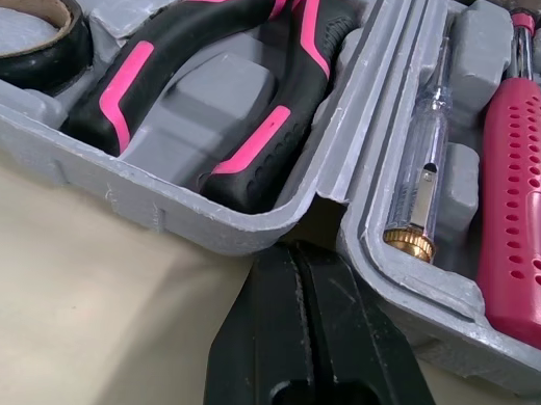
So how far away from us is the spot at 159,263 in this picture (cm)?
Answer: 9.3 centimetres
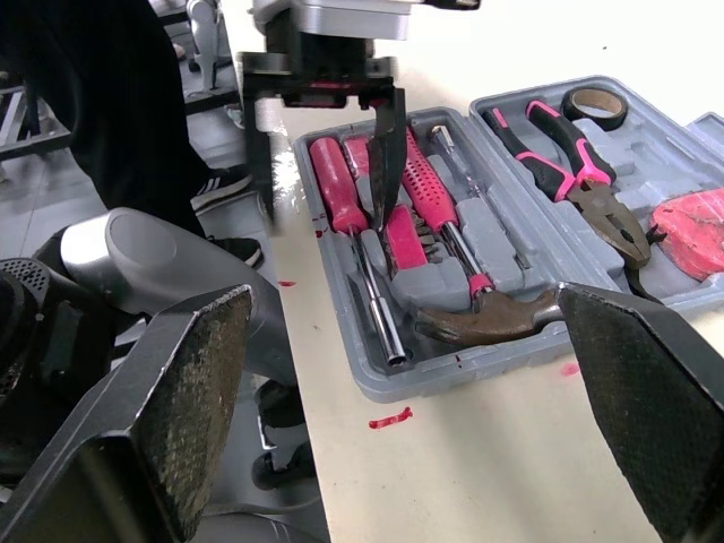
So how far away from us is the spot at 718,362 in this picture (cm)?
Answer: 6.2 centimetres
